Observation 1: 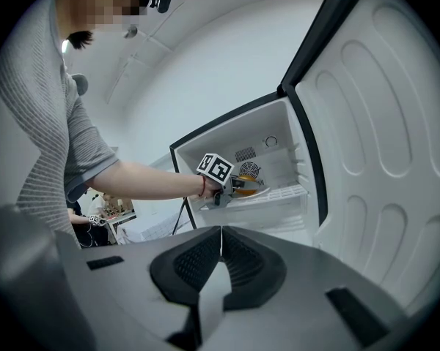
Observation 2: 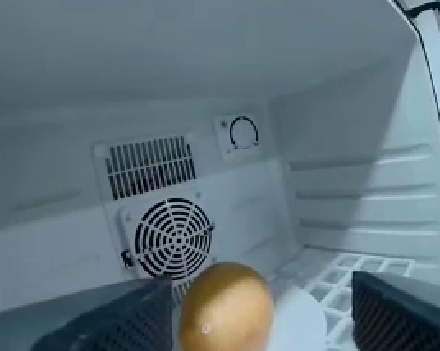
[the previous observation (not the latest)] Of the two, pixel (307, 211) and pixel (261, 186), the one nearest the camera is pixel (307, 211).
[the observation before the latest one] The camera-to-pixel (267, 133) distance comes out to 41.6 cm.
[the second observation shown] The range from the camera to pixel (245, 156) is 31.2 cm.
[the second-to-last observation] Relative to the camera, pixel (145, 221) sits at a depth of 117.1 cm.
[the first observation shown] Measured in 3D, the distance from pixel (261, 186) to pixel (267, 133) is 22.5 cm.
